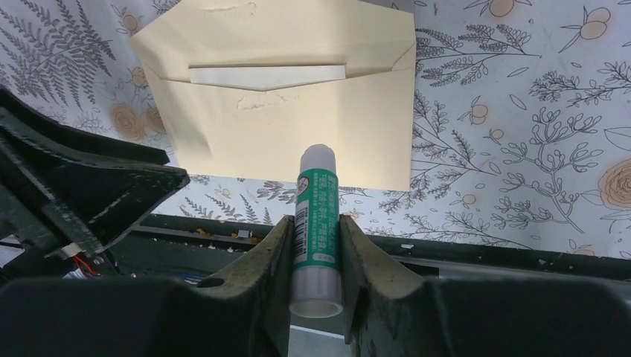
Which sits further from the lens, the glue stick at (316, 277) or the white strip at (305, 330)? The white strip, it's more distant.
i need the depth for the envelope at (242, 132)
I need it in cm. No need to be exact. It's about 27 centimetres away.
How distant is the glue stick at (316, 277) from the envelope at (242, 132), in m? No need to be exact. It comes to 0.19 metres.
